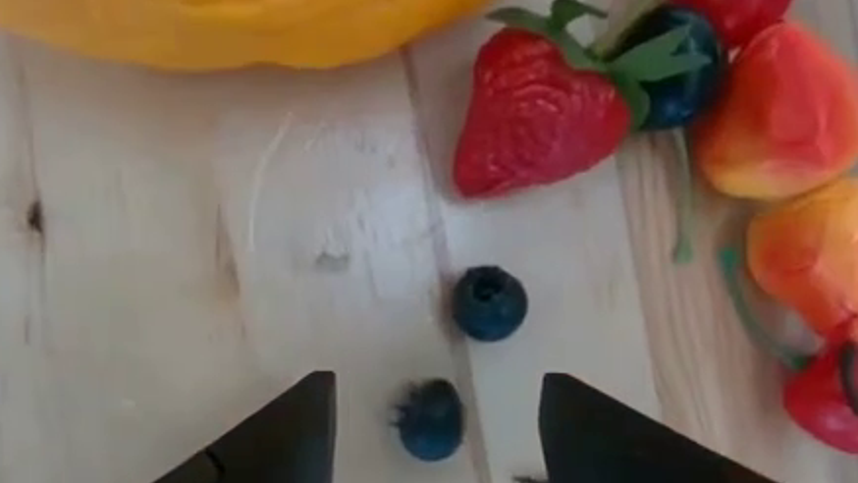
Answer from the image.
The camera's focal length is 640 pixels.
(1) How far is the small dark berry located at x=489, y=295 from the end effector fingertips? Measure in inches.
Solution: approx 1.1 inches
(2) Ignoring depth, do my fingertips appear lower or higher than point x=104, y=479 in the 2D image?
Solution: higher
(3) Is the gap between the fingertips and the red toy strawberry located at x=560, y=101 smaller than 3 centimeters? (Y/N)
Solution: N
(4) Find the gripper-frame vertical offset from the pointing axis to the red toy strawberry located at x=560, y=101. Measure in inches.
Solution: 1.9 inches up
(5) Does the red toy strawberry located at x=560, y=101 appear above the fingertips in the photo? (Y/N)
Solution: Y
